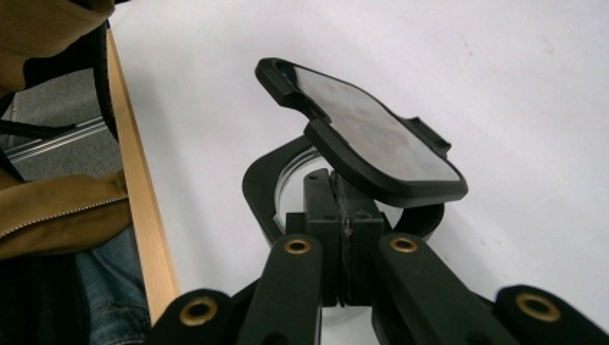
Can you tell me whether the point @ (374, 137) or the spot at (140, 230) is closer to the camera? Answer in JSON.
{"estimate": "point @ (374, 137)"}

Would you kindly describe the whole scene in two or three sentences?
The view looks down over a black gripper with brass-coloured rings at its joints, above a white table with a light wooden edge. At the gripper's tip is a black-framed object with a shiny, tilted panel and a rounded frame beneath it. On the left, beyond the table's edge, part of someone in brown clothing and blue jeans can be seen.

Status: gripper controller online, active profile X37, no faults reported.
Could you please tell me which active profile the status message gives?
Profile X37.

I want to know how far the spot at (579, 265) is from the camera. Give it in centimetres. Answer in JSON.
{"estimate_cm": 18.5}

Measure the spot at (420, 112) to the point @ (374, 137), straight line. Give it in centimetres. Answer in JSON.
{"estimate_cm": 15.8}

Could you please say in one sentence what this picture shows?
A black gripper reaches over a white tabletop towards a black-framed object with a tilted, reflective panel, while part of a person is visible at the left.

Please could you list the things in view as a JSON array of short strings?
["black gripper", "black-framed object with a reflective panel", "white tabletop", "wooden table edge", "person in brown clothing and blue jeans"]

